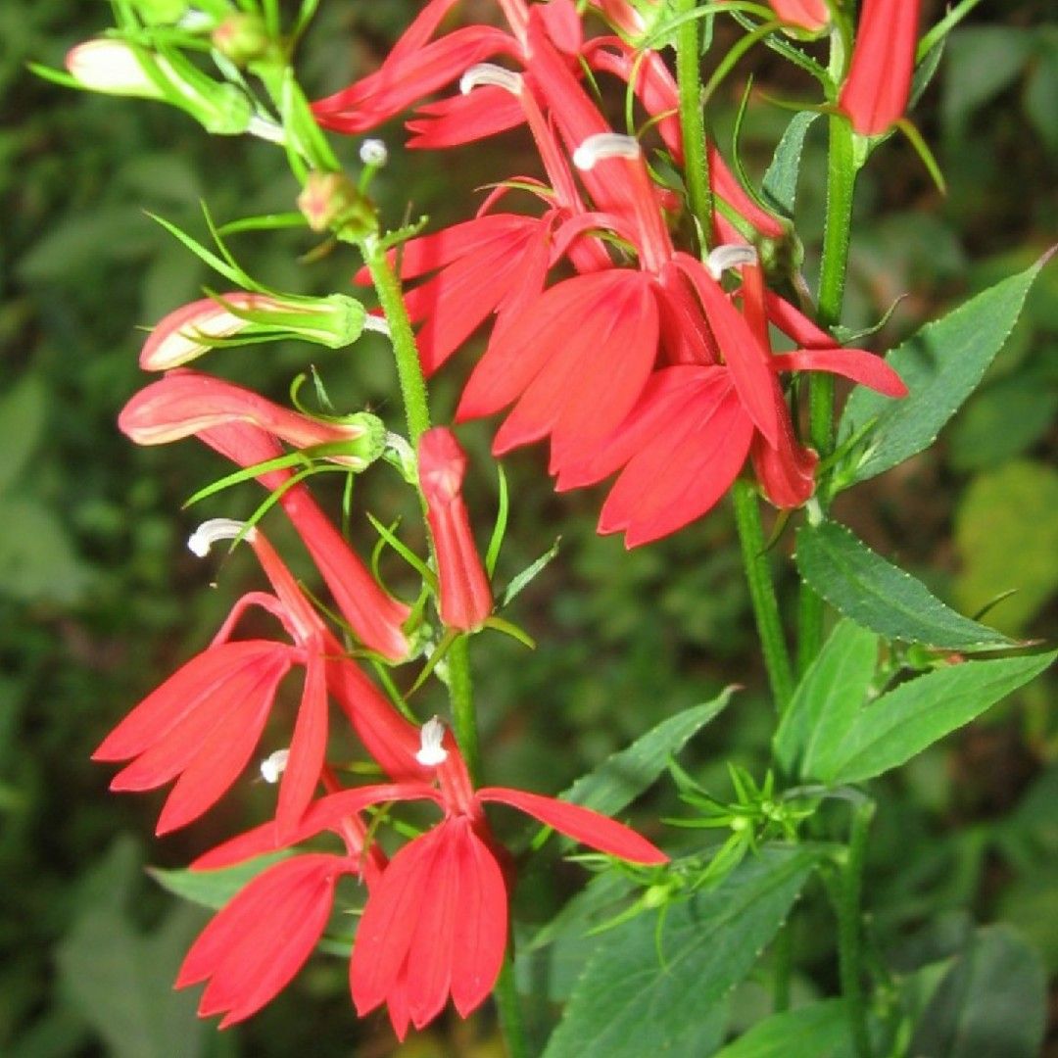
At full length, the flower bud @ (x=248, y=324) measures close to 22 mm.
